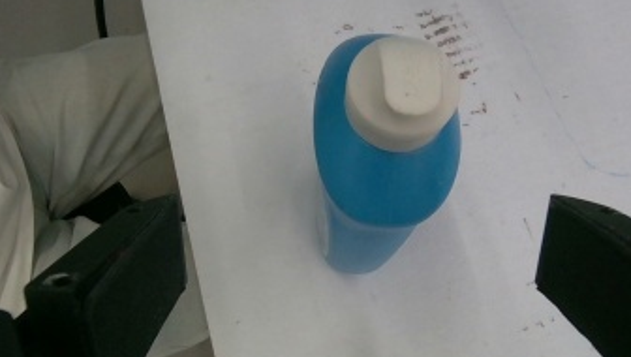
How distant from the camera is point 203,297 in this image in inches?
11.14

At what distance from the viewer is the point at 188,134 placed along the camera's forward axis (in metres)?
0.321

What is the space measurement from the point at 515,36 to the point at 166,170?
81.8 centimetres

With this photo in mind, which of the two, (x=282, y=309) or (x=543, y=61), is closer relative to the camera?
(x=282, y=309)

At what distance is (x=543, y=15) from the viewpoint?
353 millimetres

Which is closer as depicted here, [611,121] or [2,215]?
[611,121]

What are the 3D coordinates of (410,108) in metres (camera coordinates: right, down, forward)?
(0.024, -0.018, 0.105)

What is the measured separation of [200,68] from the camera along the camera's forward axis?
1.113 ft

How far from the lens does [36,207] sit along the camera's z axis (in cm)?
46.1

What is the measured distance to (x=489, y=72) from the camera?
33.6cm

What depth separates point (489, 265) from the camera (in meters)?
0.287

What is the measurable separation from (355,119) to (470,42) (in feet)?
0.890

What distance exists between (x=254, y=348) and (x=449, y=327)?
13.3 cm

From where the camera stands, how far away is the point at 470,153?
314mm

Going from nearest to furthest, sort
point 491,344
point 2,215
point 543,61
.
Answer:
point 491,344 → point 543,61 → point 2,215

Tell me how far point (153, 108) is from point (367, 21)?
0.951ft

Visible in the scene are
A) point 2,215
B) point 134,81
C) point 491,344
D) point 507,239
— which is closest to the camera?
point 491,344

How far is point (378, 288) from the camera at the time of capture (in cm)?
28.3

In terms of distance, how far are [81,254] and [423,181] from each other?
0.100 metres

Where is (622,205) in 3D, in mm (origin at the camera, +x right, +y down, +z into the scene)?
(231, 20, 300)

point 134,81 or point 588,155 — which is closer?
point 588,155

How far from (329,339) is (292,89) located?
19.2 cm

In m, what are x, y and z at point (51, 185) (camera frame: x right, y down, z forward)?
(-0.309, 0.008, 0.480)
